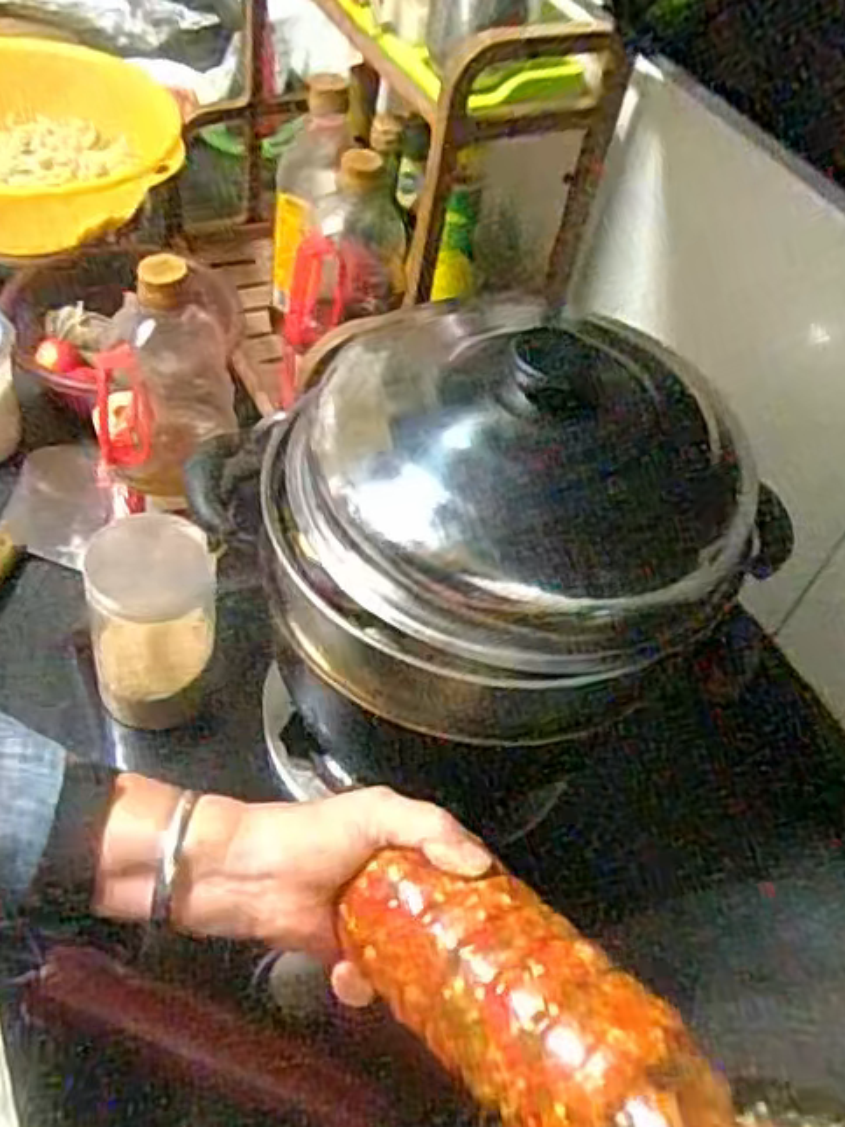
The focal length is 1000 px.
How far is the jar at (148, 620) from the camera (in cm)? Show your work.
Opposite edges: (142, 512), (171, 728)
Real size: about 14.7 cm
Apparent size = sqrt((171 - 142)^2 + (728 - 512)^2) = 218 px
Distance = focal length * real size / apparent size = 1000 * 14.7 / 218 = 67.4 cm
